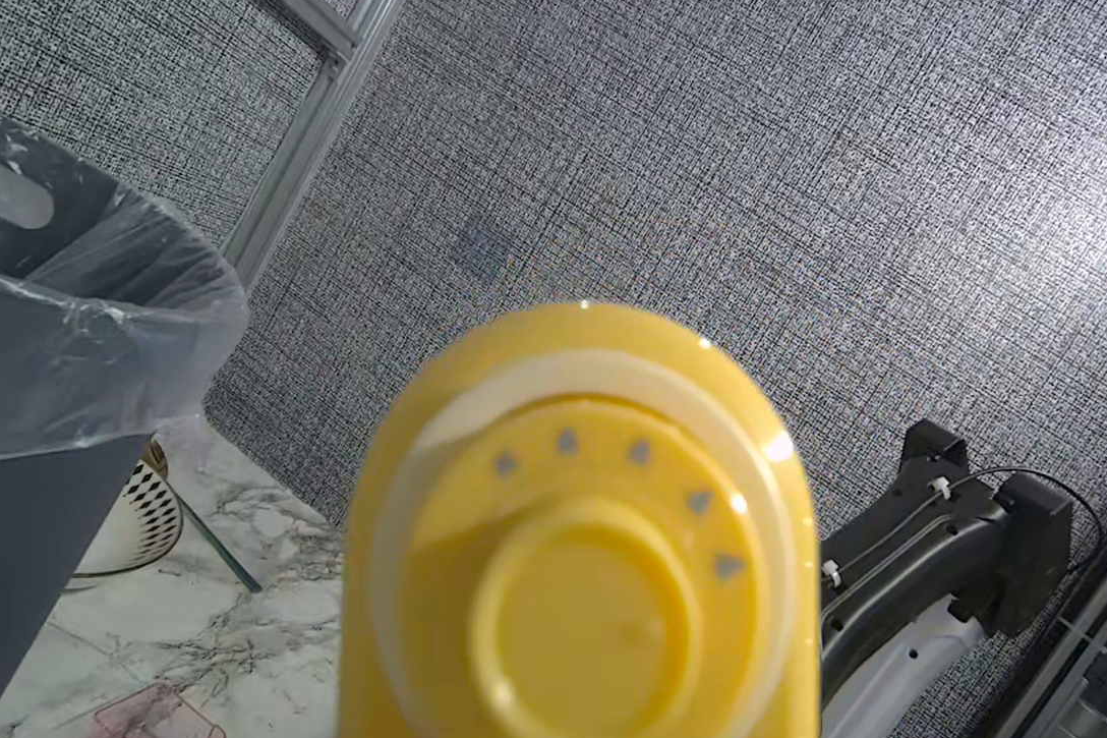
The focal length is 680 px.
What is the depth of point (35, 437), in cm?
21.7
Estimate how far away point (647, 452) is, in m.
0.062
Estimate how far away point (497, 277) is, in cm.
81.4
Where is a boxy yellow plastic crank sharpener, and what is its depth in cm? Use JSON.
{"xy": [580, 656], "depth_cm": 6.0}
